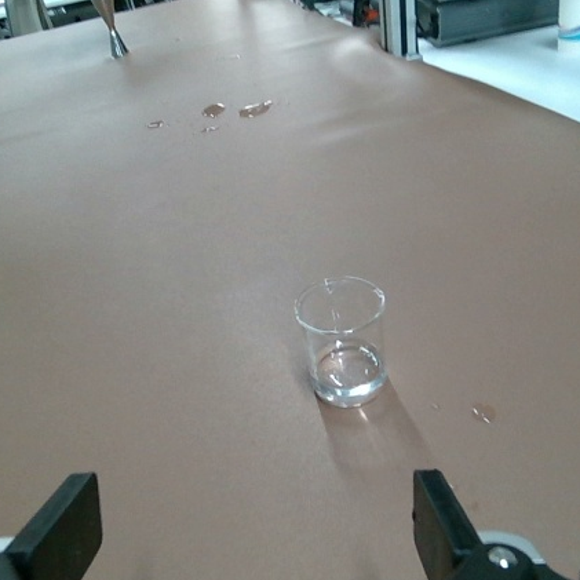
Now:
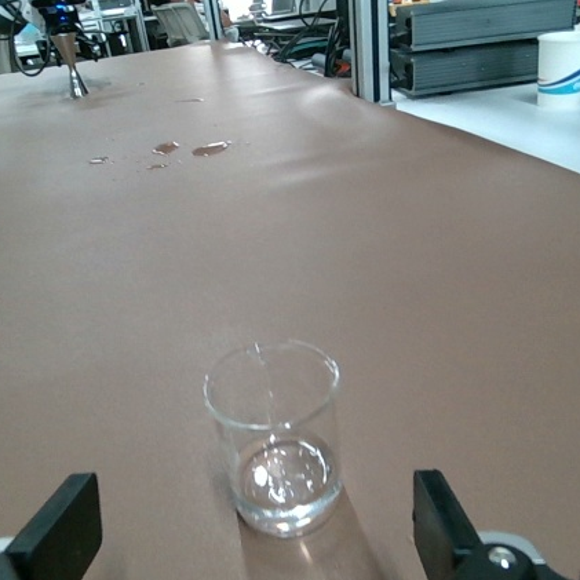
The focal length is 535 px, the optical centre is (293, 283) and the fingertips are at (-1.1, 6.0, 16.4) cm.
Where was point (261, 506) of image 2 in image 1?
[333, 386]
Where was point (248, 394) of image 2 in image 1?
[318, 316]
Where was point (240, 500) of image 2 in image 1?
[319, 383]
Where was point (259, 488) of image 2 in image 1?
[331, 377]
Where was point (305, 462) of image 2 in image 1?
[361, 360]
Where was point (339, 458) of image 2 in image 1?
[384, 358]
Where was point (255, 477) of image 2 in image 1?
[328, 369]
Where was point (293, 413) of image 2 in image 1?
[353, 325]
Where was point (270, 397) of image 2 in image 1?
[335, 316]
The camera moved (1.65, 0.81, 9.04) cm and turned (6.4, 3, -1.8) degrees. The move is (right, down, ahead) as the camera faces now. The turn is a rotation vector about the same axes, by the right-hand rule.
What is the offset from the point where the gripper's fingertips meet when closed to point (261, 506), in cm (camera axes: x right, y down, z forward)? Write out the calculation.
In image 1: (333, 386)
Lens distortion: small
Without the rotation = (333, 386) rotated by (-6.4, -3, 1.8) degrees = (301, 450)
Disparity in y = 450 − 506 = -56 px
Pixels from centre = 450 − 283 = 167 px
Depth = (focal length × move down − pixels from centre × move ahead) ÷ disparity = (535 × 0.81 − 167 × 9.04) ÷ (-56) = (433.35 − 1509.68) ÷ (-56) = -1076.33 ÷ (-56) = 19.2 cm
Right of the camera = (x − centre x) × depth ÷ focal length = (261 − 293) × 19.2 ÷ 535 = -1.1 cm
Down from the camera = (y − centre y) × depth ÷ focal length = (506 − 283) × 19.2 ÷ 535 = 8.0 cm
Offset = (right, down, depth) − fingertips = (-1.1, 8.0, 19.2) − (-1.1, 6.0, 16.4) = (0.0, 2.0, 2.8) cm
If I closed now, would that point be between the fingertips? no
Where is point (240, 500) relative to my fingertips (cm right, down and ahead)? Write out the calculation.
In image 1: (319, 383)
Lens distortion: small
Without the rotation = (319, 383) rotated by (-6.4, -3, 1.8) degrees = (287, 447)
Disparity in y = 447 − 500 = -53 px
Pixels from centre = 447 − 283 = 164 px
Depth = (focal length × move down − pixels from centre × move ahead) ÷ disparity = (535 × 0.81 − 164 × 9.04) ÷ (-53) = (433.35 − 1482.56) ÷ (-53) = -1049.21 ÷ (-53) = 19.8 cm
Right of the camera = (x − centre x) × depth ÷ focal length = (240 − 293) × 19.8 ÷ 535 = -2.0 cm
Down from the camera = (y − centre y) × depth ÷ focal length = (500 − 283) × 19.8 ÷ 535 = 8.0 cm
Offset = (right, down, depth) − fingertips = (-2.0, 8.0, 19.8) − (-1.1, 6.0, 16.4) = (-0.9, 2.0, 3.4) cm
If I closed now, would that point be between the fingertips? no
